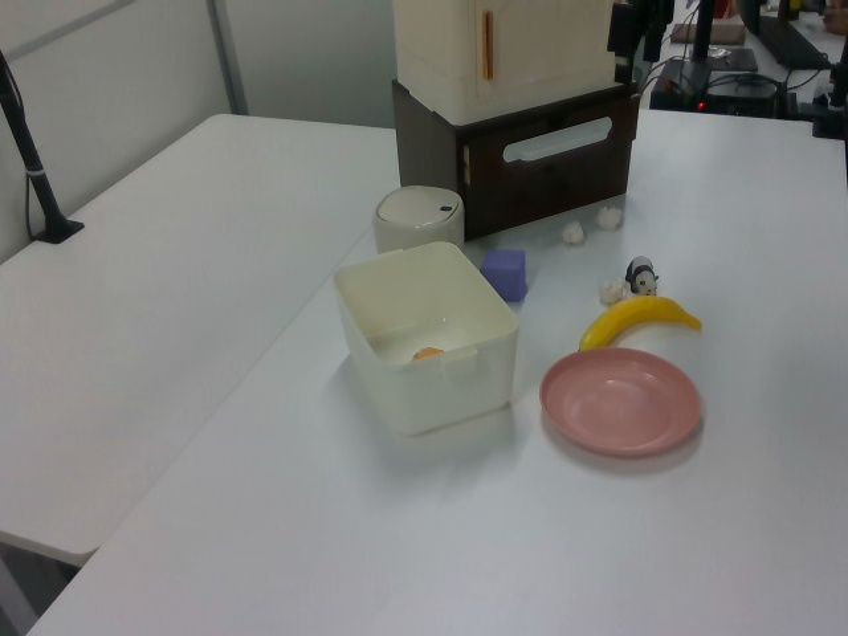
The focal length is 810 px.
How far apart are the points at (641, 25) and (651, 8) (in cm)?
2.3
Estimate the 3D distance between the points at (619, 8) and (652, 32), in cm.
12.7
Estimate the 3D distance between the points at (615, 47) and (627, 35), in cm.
2.2
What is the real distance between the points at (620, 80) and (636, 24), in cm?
6.9
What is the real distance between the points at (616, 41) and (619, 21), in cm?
3.6
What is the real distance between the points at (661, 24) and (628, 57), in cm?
8.5
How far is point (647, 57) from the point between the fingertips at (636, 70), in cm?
4.4
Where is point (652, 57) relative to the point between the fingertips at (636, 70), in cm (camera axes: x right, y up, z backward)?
2.8, 2.5, -2.3
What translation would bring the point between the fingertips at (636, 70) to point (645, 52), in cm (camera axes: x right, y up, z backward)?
1.9, 3.3, -2.5
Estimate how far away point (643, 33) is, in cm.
100.9
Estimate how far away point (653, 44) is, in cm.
108.9
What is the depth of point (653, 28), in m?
1.080
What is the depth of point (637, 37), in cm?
100.9
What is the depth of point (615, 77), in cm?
103.9
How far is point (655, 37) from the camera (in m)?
1.084
